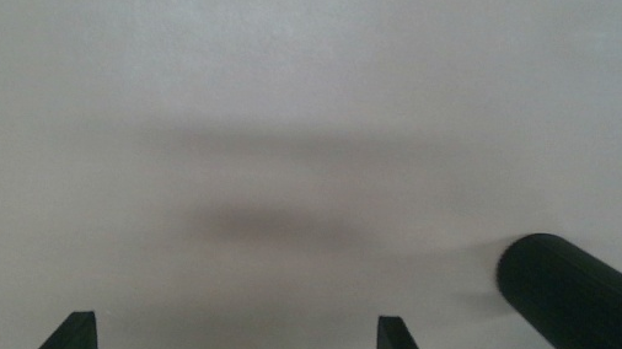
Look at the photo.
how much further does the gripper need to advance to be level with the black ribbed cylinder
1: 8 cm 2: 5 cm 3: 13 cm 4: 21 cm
4: 21 cm
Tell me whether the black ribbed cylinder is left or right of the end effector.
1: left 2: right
2: right
